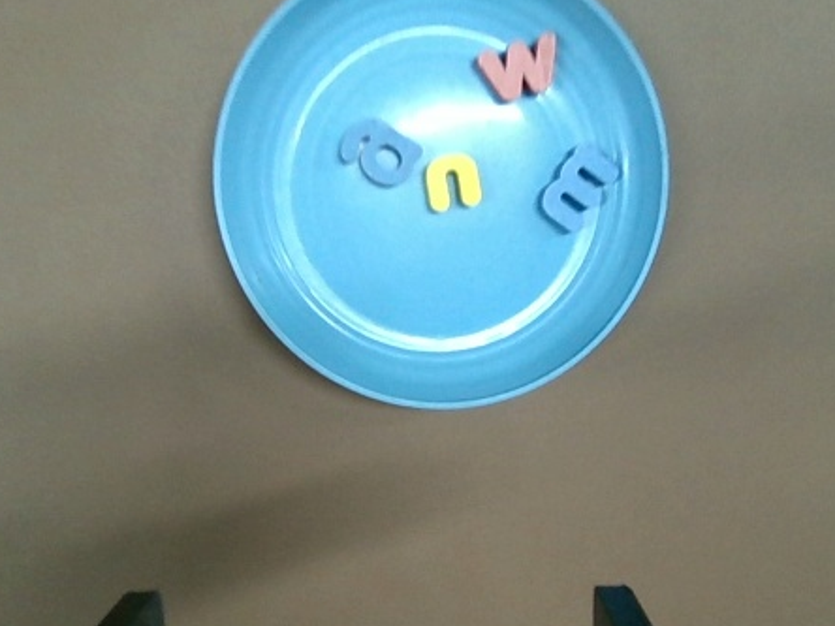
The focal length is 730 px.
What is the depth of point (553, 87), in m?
0.33
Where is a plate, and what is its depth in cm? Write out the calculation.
Position in the image: (425, 303)
Edges: (213, 173), (668, 173)
Size in pixels = 668 − 213 = 455 px
True size ≈ 19.7 cm
Distance from the camera = focal length × true size ÷ size in pixels = 730 × 19.7 ÷ 455 = 31.6 cm
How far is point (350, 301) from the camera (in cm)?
33.2
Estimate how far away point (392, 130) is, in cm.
32.0
